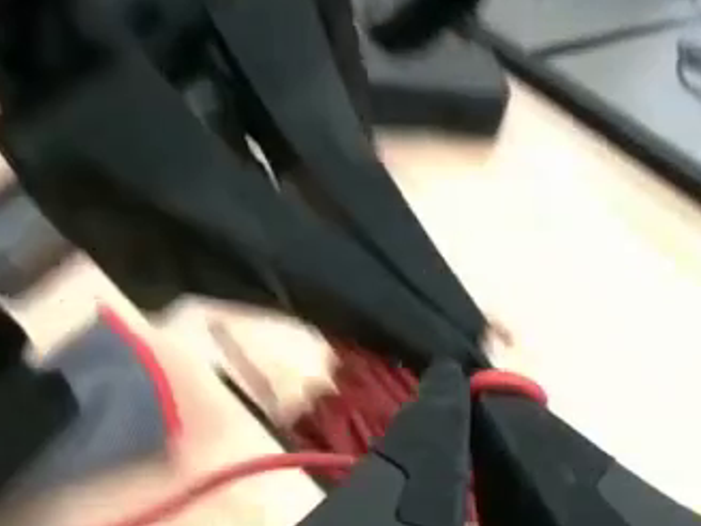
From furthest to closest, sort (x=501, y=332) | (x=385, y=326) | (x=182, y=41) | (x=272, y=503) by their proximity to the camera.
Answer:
(x=501, y=332)
(x=272, y=503)
(x=182, y=41)
(x=385, y=326)

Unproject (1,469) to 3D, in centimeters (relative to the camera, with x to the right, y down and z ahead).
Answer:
(-13.7, 8.2, 28.1)

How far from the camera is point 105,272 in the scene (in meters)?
0.143

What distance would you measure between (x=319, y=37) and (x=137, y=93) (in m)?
0.036

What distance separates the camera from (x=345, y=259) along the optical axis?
0.387ft

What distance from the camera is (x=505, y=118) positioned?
21.79 inches

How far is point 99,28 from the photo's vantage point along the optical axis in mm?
139

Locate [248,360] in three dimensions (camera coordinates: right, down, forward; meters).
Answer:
(-0.050, 0.049, 0.350)

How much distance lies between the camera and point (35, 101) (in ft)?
0.443

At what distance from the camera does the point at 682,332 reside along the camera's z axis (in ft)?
1.301

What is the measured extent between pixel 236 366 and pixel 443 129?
0.855 feet

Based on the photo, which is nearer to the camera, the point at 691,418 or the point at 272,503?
the point at 272,503

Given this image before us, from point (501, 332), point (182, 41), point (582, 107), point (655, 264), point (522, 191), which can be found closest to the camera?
point (182, 41)

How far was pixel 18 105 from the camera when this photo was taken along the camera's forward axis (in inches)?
5.34

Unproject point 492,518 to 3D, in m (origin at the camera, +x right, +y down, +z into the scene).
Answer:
(0.018, 0.032, 0.085)

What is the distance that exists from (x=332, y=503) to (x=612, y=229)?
441mm

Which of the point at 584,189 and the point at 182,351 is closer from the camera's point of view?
the point at 182,351

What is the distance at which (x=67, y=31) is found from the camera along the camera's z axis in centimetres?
13.9

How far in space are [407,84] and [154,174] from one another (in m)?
0.397

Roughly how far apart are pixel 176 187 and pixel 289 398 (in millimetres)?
226

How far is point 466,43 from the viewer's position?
0.558 metres

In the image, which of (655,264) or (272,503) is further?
(655,264)

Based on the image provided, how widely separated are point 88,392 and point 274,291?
0.210 metres
